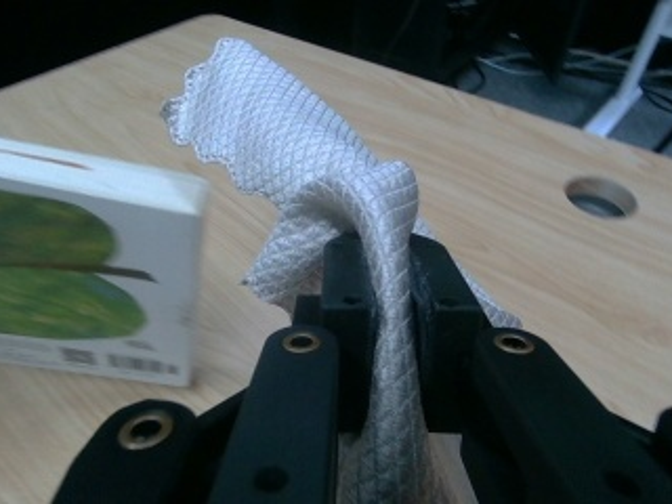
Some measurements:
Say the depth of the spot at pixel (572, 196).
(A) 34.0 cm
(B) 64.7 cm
A
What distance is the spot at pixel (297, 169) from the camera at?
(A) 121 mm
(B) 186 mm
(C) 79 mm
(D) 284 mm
A
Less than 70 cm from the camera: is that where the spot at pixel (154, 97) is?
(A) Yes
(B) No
A
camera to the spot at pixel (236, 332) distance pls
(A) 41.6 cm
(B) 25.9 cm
B
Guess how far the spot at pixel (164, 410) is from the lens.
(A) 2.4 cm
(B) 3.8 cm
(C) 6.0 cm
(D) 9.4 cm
C
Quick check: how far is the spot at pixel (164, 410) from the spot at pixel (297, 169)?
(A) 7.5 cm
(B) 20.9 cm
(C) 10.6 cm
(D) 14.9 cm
A
